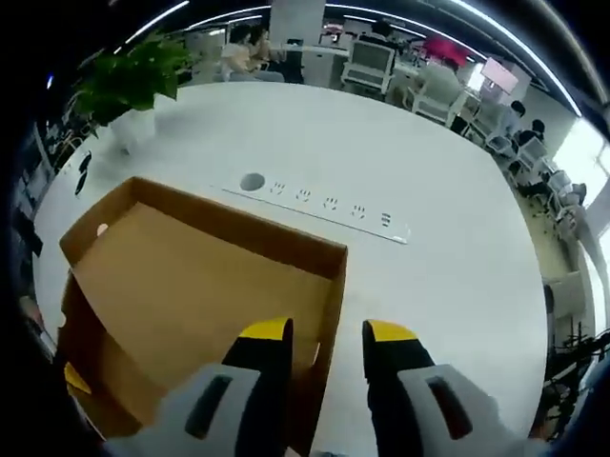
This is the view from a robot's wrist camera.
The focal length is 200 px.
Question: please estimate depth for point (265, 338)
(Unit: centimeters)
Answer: 8.4

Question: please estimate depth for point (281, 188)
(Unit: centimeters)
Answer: 31.6

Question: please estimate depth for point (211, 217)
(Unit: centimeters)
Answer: 18.1

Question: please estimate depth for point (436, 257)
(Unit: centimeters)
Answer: 27.6

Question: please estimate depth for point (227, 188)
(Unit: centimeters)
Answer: 30.5

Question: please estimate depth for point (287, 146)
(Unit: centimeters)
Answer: 38.6

